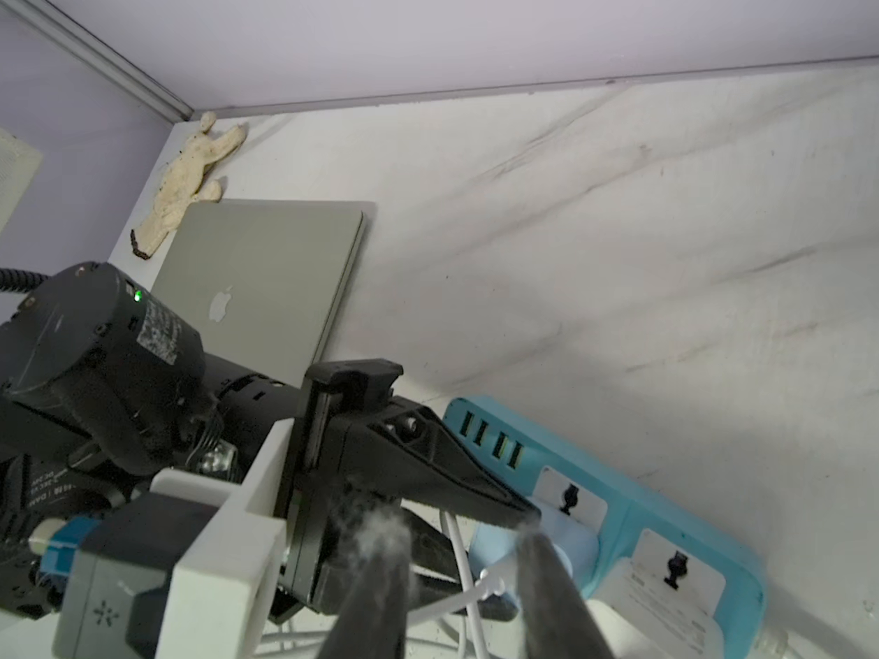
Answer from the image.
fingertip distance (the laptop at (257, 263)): 43 centimeters
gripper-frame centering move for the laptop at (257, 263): 20 centimeters left and 9 centimeters down
